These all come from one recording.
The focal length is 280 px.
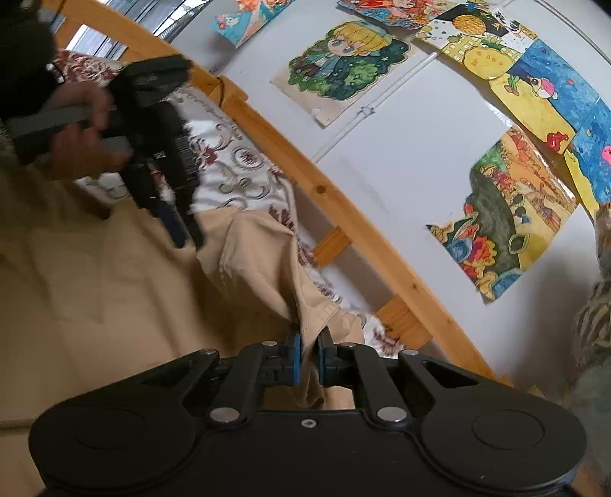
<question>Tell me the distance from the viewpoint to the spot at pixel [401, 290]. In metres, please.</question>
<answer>The depth is 0.556 meters.</answer>
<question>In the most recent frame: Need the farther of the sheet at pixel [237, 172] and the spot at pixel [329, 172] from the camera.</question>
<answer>That's the spot at pixel [329, 172].</answer>
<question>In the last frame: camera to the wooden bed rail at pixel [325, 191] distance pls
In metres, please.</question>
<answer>That's 0.613 meters.</answer>
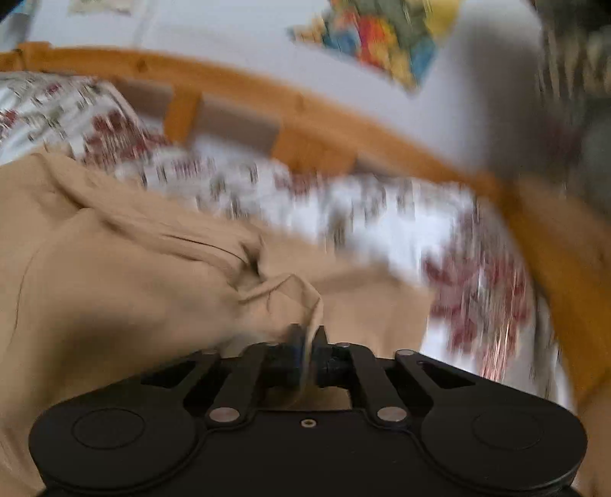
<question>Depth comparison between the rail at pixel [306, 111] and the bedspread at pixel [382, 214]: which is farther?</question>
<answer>The rail is the farther one.</answer>
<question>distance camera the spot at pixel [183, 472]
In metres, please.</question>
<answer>Close to 0.037 meters.</answer>
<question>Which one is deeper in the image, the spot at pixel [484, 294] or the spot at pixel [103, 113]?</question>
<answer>The spot at pixel [103, 113] is further away.</answer>
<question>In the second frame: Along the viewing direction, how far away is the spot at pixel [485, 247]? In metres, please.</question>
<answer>Maybe 0.254 meters.</answer>
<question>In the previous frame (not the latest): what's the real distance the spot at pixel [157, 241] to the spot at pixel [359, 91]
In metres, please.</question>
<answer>It comes to 0.635 meters.</answer>
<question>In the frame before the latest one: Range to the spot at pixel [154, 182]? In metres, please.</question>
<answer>0.261 meters, roughly.</answer>
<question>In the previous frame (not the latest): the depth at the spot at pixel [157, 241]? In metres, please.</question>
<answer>Close to 0.296 meters.</answer>
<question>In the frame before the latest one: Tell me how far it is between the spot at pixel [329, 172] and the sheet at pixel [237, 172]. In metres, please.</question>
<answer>That's roughly 0.242 meters.</answer>
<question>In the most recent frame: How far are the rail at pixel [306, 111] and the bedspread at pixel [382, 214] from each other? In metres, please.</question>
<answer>Roughly 0.203 meters.</answer>
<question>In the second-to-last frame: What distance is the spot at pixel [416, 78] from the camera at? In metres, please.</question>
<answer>Approximately 0.594 meters.</answer>
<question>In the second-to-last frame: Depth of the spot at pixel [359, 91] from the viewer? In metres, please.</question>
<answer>The spot at pixel [359, 91] sits about 0.648 meters away.</answer>
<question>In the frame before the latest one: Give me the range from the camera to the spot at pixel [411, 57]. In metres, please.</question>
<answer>Around 0.593 meters.</answer>
